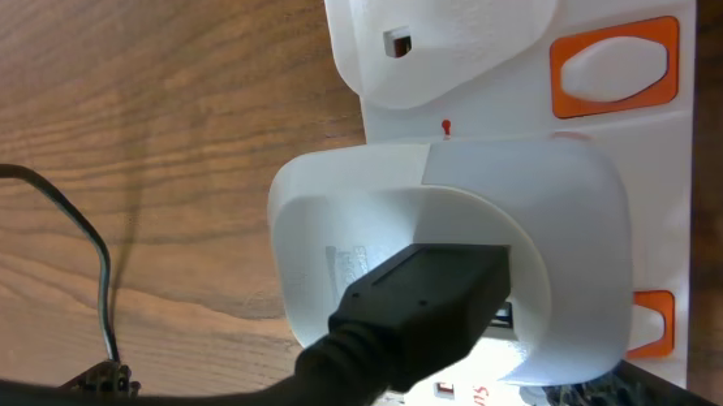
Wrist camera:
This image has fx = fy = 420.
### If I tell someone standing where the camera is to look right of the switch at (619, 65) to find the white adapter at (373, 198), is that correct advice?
no

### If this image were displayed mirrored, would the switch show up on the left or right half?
left

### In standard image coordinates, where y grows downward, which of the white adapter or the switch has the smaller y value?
the switch

